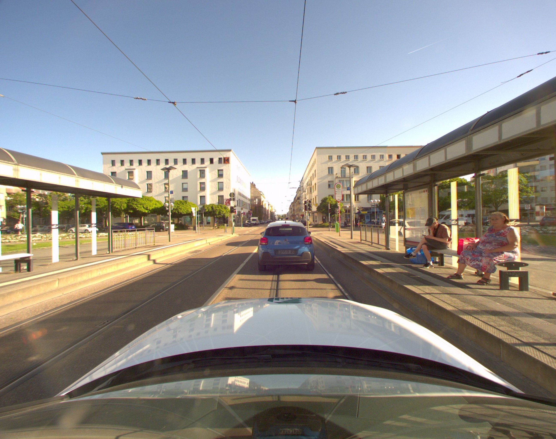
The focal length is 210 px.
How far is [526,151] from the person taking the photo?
3.20 meters

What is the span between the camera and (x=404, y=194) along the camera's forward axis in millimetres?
7096

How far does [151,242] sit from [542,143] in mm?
15997

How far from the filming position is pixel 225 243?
14.2 m

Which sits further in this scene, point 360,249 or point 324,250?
point 324,250

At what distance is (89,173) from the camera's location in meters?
6.31

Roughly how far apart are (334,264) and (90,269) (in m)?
6.95

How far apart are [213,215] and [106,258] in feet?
110

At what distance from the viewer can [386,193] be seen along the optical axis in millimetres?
8343

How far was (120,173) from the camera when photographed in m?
48.6

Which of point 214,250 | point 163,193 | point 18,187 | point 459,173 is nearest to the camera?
point 459,173

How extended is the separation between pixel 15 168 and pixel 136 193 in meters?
3.70

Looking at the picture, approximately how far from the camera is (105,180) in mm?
6867

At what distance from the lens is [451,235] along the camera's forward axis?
5174 millimetres

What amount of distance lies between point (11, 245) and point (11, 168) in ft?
51.1

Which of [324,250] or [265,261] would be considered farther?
[324,250]

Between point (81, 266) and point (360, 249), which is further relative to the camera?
point (360, 249)

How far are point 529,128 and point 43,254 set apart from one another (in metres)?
16.2

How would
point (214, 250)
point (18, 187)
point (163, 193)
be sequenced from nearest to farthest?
1. point (18, 187)
2. point (214, 250)
3. point (163, 193)

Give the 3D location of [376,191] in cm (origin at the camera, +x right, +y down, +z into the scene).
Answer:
(385, -109, 843)

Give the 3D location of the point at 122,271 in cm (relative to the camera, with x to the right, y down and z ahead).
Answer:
(-473, 156, 618)

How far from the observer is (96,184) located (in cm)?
642

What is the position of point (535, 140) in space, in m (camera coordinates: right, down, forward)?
(4.17, -1.27, 3.43)
